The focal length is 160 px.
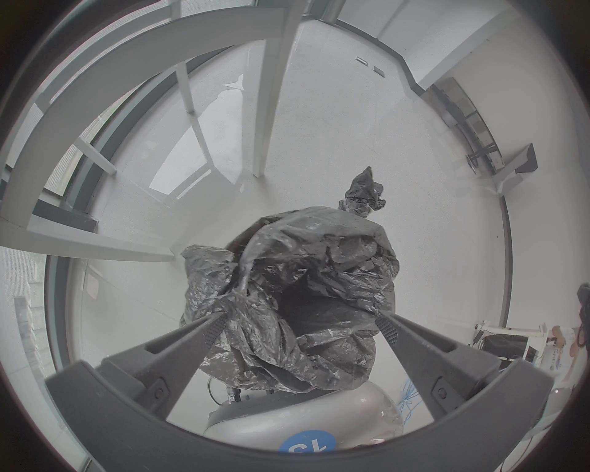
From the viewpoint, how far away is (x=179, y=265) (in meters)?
0.349

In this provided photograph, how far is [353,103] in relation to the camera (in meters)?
0.627

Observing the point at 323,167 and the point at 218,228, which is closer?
the point at 218,228

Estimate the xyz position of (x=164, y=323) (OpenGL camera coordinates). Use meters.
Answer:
(-0.350, -0.230, -0.313)

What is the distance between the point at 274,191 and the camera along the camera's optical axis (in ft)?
1.468

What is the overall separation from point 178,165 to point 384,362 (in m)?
0.988

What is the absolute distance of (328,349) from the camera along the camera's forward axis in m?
0.172

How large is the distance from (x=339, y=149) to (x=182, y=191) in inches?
21.44

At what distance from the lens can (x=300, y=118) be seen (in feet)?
1.699

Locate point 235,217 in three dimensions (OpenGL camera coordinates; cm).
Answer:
(-16.2, 5.3, -40.7)

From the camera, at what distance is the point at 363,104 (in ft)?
2.126

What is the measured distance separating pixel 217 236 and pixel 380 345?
2.179 feet

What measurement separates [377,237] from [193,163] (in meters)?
0.501

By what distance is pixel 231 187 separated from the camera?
1.359 feet

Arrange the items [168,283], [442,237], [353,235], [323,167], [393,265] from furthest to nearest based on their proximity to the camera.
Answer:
[442,237], [323,167], [168,283], [393,265], [353,235]

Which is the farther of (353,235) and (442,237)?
(442,237)

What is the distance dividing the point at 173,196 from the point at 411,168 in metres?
0.997

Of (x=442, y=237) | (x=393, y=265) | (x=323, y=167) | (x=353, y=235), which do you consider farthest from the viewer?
(x=442, y=237)

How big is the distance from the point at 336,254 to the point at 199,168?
1.466 feet

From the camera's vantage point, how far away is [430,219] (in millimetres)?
643

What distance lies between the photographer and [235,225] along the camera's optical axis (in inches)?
15.96

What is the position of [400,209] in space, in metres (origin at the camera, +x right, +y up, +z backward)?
(0.431, 0.112, -0.584)

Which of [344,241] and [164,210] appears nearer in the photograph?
[344,241]
